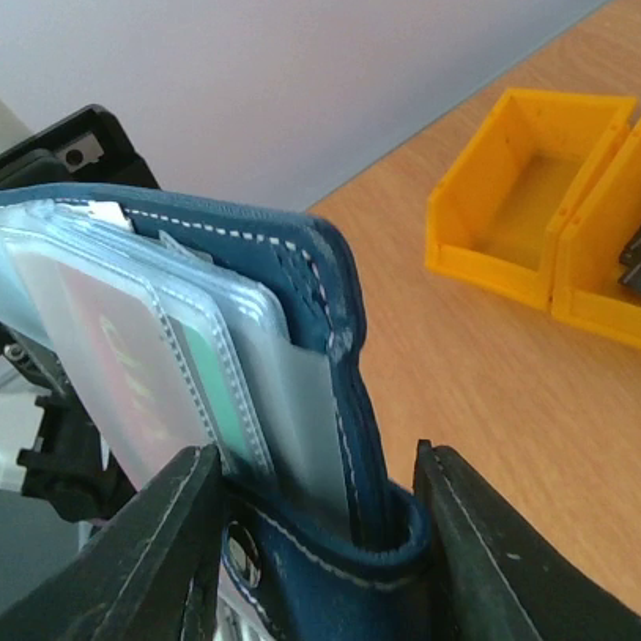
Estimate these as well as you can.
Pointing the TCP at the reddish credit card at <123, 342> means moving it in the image up.
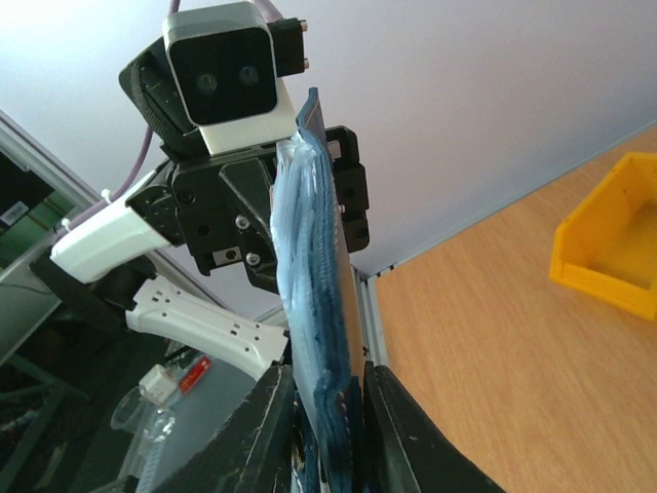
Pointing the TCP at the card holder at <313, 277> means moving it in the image up.
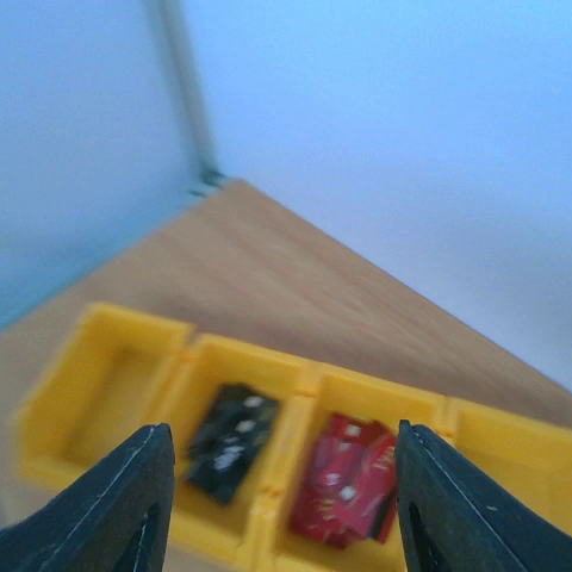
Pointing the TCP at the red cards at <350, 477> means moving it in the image down.
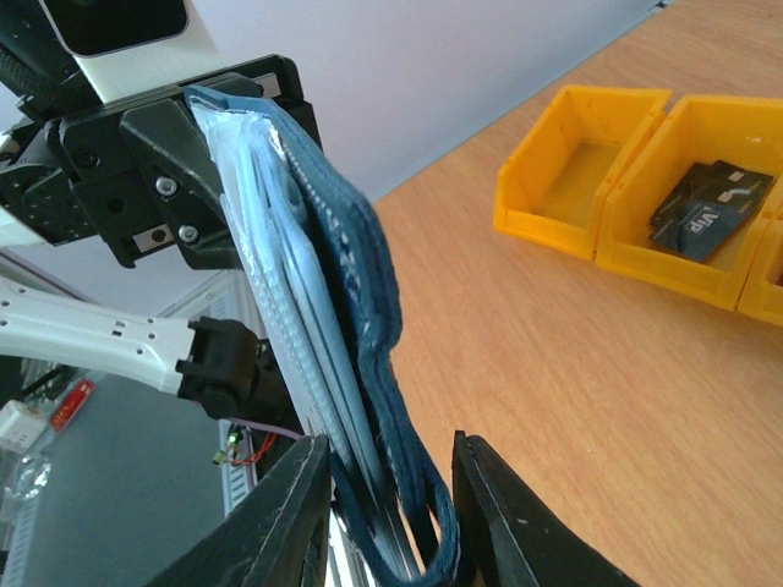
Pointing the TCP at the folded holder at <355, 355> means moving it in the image up.
